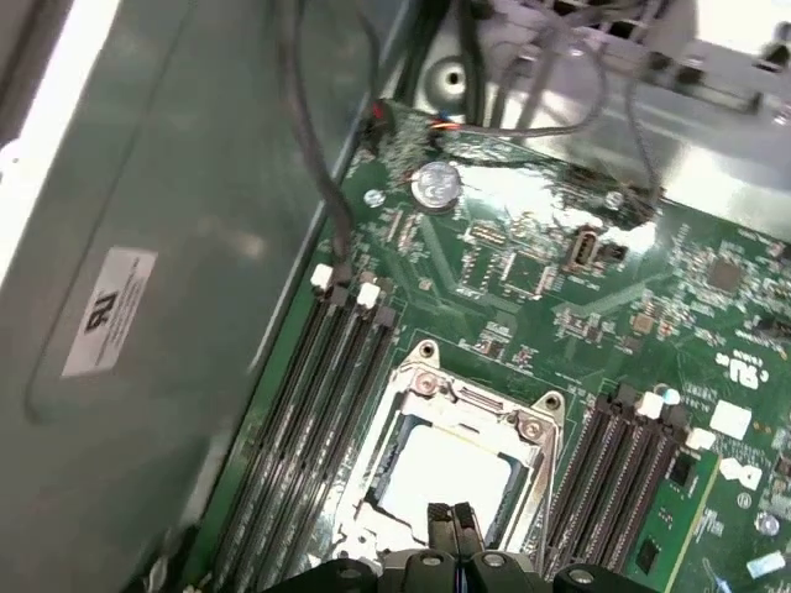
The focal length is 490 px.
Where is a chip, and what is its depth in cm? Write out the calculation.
Position in the image: (726, 274)
Endpoints: (709, 269), (739, 281)
Apparent span = √((739 - 709)² + (281 - 269)²) = 32 px
Physical span ≈ 1.2 cm
Distance = focal length · physical span / apparent span = 490 · 1.2 / 32 = 18.4 cm
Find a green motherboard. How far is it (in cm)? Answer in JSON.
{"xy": [680, 311], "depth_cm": 19.6}
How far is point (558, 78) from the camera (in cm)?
22.1
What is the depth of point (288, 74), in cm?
12.2
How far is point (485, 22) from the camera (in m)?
0.229
